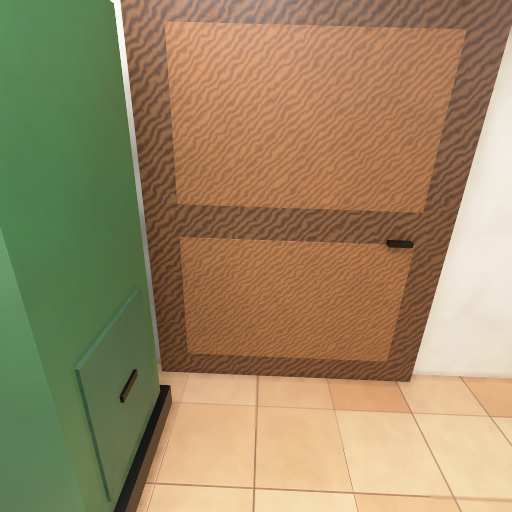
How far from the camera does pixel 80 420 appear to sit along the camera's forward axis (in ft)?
3.545

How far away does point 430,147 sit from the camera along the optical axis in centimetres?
167.0

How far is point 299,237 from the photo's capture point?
1.892m

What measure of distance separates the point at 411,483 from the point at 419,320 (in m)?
0.915

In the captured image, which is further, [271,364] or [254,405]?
[271,364]

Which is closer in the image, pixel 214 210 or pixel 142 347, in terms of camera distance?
pixel 142 347

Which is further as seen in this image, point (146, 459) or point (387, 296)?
point (387, 296)

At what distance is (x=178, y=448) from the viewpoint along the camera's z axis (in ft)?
5.872

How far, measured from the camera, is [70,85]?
957mm

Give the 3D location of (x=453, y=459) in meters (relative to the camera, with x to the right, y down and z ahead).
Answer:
(1.101, 1.134, 1.776)

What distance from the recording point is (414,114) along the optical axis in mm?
1611

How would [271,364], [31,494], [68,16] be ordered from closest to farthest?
[68,16]
[31,494]
[271,364]

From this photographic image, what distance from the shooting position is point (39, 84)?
0.827 m

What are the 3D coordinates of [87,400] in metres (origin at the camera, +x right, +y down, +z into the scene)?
(-0.578, 0.495, 1.092)

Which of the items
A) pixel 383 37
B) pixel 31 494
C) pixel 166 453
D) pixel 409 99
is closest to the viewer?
pixel 31 494

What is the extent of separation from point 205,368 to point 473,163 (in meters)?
2.129

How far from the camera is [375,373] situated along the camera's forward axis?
227.8 centimetres

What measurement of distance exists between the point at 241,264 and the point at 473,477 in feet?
5.563

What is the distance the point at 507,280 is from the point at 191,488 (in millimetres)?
2234

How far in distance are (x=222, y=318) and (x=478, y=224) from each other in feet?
5.530

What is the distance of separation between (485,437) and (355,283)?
1.186 meters

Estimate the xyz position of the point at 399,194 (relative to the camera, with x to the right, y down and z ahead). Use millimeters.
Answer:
(797, -342, 1771)

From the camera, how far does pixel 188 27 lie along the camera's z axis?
4.902 feet
